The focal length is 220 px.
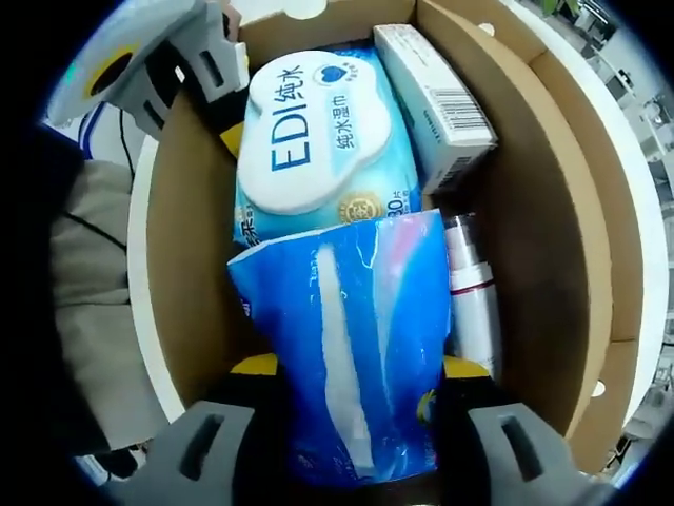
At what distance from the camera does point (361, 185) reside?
8.9 cm

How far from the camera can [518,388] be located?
8.1cm

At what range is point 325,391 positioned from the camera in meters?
0.071

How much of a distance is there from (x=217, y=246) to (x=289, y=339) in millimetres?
67

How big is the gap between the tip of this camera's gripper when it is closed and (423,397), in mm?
58

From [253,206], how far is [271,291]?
0.040 m

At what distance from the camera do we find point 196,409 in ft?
0.153

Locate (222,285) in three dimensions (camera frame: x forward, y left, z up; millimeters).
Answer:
(103, 71, -15)

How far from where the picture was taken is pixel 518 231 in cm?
8.1

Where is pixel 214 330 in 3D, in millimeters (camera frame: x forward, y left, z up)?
(87, 68, -35)

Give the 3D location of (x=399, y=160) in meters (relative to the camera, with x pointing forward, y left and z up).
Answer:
(0.090, -0.020, 0.043)

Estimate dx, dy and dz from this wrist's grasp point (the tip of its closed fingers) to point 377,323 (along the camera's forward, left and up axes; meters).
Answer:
(-0.052, 0.003, 0.032)

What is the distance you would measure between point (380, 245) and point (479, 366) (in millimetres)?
71

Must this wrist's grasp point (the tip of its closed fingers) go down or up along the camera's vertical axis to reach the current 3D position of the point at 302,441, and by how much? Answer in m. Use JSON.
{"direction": "down", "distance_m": 0.022}

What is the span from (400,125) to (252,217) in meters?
0.082

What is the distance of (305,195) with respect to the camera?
8.4 cm

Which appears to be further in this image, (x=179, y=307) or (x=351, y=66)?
(x=351, y=66)

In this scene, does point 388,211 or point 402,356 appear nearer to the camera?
point 402,356

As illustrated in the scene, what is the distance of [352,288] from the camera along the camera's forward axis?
78 mm

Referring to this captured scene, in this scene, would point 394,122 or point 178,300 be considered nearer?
point 178,300

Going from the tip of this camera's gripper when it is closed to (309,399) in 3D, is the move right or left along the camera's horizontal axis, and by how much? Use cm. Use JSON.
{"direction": "left", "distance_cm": 2.9}

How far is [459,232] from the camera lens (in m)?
0.113

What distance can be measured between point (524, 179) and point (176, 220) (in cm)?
15.1

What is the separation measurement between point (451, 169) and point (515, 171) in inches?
1.37

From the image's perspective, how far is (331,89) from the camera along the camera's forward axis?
0.087 m
